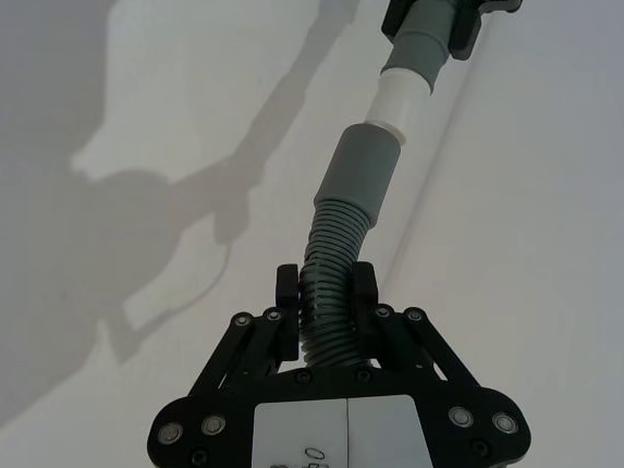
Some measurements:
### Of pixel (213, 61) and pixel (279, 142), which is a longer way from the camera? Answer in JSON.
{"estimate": "pixel (279, 142)"}

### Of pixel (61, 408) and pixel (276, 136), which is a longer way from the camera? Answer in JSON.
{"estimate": "pixel (276, 136)"}

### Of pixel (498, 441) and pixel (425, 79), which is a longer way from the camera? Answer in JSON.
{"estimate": "pixel (425, 79)"}

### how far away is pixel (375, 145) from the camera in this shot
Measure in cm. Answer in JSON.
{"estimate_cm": 17.7}

